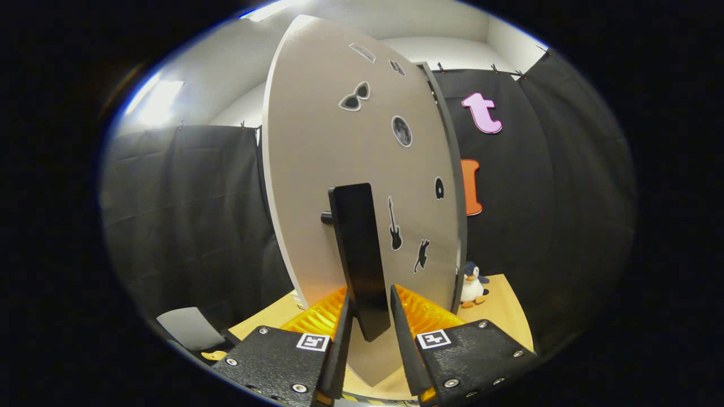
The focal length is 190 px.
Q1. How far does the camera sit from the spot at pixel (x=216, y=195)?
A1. 793 mm

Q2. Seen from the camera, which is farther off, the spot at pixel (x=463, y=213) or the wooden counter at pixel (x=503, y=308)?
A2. the wooden counter at pixel (x=503, y=308)

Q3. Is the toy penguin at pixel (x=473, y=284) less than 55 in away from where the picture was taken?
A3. yes

